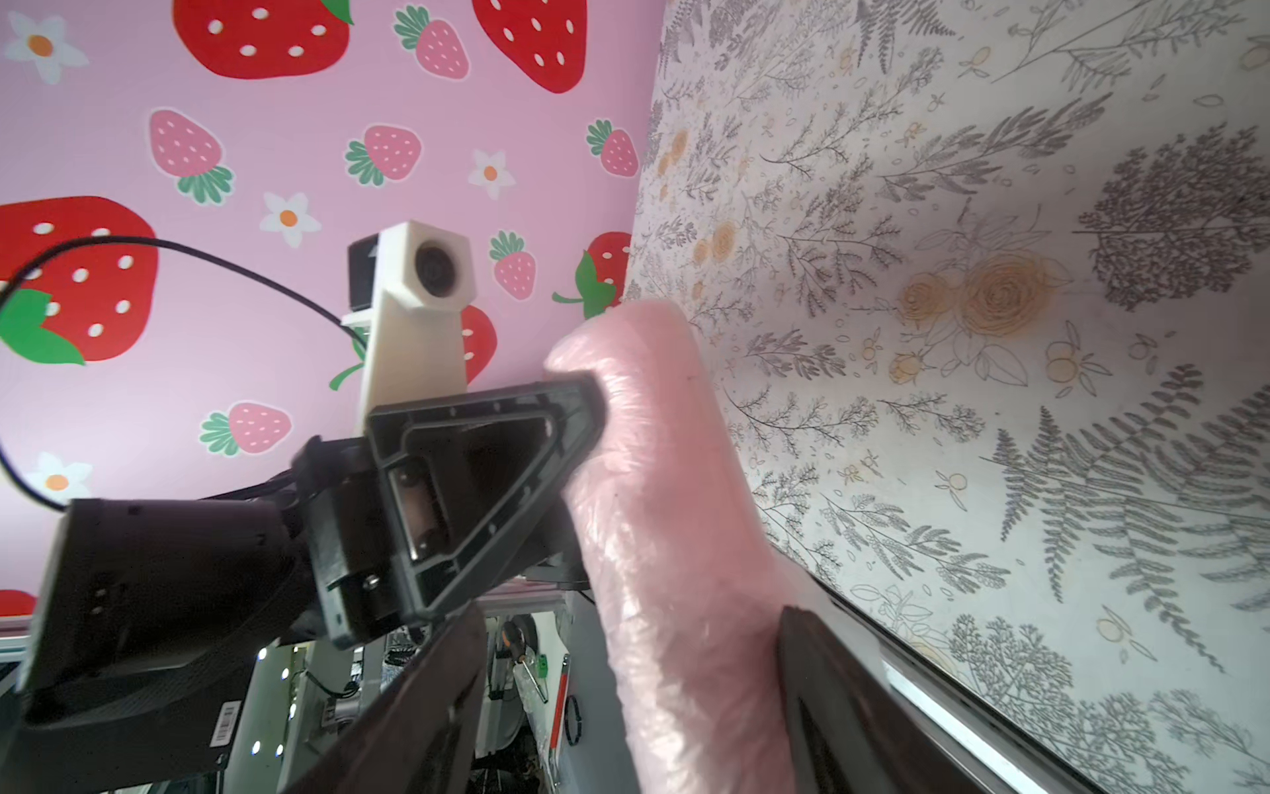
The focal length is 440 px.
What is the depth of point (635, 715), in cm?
9.9
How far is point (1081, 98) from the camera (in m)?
0.201
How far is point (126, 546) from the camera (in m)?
0.138
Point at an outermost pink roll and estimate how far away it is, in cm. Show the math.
Location: (690, 585)
Edges: (590, 578), (762, 534)
Span in pixels = √((762 − 590)² + (578 − 534)²) = 178 px
Real span ≈ 4.4 cm
Depth = focal length × real span / span in pixels = 440 × 4.4 / 178 = 10.9 cm
